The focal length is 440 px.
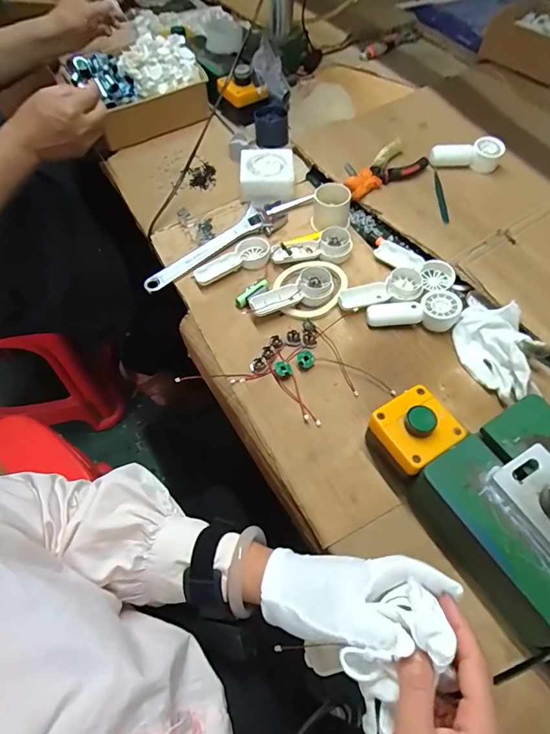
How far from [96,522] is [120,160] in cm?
61.9

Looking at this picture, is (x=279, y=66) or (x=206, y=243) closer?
(x=206, y=243)

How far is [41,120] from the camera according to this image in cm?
60.2

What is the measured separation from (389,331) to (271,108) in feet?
1.531

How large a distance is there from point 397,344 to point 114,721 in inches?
17.33

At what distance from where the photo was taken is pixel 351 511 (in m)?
0.433

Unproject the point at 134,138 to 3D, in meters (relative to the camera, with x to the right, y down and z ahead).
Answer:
(-0.236, -0.382, 0.737)

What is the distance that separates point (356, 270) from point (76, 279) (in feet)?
1.688

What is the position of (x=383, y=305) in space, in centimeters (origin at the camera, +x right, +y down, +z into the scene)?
(13.6, -7.7, 55.1)

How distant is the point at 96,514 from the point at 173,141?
64.8 centimetres

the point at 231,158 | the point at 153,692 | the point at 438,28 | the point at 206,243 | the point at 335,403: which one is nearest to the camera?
the point at 153,692

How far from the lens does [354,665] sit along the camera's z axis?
304 mm

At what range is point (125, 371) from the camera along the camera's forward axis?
1268 millimetres

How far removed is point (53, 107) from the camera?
23.76 inches

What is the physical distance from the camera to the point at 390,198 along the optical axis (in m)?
0.674

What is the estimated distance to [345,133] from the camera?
745 mm

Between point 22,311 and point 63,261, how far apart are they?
11.3 centimetres

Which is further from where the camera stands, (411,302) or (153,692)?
(411,302)

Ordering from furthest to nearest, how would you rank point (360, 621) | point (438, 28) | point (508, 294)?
point (438, 28) > point (508, 294) > point (360, 621)

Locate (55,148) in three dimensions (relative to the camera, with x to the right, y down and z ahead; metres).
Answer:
(-0.318, -0.317, 0.638)

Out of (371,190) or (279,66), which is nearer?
(371,190)

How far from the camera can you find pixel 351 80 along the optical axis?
2.901 feet

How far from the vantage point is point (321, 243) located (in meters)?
0.604
